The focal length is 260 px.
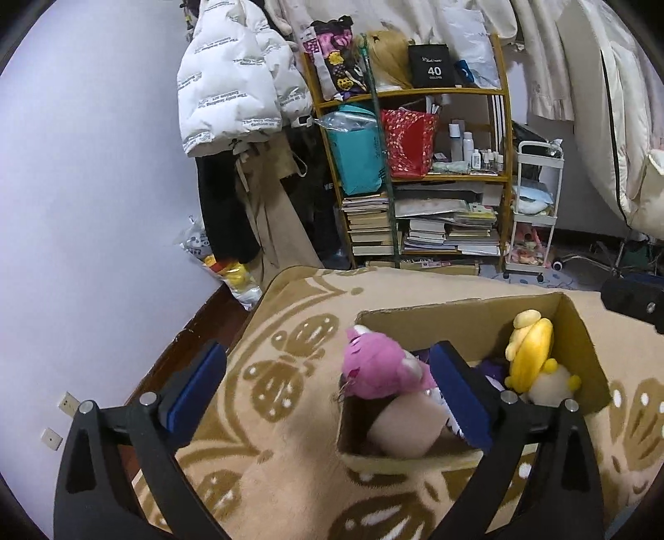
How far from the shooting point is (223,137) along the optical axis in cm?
56.8

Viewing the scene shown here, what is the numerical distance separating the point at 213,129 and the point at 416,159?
66.5 cm

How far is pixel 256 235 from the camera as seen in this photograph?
1001 millimetres

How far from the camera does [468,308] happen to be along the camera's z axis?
228mm

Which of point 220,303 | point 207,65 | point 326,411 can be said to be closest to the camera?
point 326,411

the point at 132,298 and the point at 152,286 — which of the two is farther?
the point at 152,286

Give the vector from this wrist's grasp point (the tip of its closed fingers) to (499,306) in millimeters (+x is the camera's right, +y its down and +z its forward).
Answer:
(175, 1, 89)

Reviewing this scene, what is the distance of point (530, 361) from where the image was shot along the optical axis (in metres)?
0.181

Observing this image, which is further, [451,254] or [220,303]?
[220,303]

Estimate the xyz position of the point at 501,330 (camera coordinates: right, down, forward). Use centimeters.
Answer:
(19.7, 6.7, 23.7)

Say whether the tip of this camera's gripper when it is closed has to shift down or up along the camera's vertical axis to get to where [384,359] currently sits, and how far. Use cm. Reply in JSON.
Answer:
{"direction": "down", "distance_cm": 2.5}

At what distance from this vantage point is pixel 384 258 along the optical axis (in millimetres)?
1095

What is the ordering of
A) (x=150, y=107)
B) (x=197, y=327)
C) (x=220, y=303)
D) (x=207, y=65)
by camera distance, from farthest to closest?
(x=220, y=303) > (x=197, y=327) > (x=150, y=107) > (x=207, y=65)

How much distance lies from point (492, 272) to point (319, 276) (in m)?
0.841

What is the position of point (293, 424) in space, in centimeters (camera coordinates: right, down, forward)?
(-4.4, 19.0, 27.7)

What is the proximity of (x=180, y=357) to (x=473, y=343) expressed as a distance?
115.5 cm

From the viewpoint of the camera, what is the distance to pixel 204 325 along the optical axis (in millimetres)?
1109

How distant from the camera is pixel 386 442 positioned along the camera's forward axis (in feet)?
0.550

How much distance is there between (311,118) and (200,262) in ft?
2.559

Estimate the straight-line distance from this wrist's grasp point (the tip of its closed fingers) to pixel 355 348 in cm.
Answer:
5.5

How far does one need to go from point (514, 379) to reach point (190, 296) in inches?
46.73

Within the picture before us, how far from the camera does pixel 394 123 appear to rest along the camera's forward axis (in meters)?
0.749

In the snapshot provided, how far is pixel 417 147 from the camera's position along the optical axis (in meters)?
0.783

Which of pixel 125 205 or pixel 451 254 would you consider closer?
pixel 125 205

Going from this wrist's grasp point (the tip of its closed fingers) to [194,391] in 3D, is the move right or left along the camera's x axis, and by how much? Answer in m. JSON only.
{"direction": "left", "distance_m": 0.045}

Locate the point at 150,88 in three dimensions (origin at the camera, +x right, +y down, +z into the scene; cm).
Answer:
(-75.6, -77.8, 67.7)

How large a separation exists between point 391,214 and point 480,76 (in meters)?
0.623
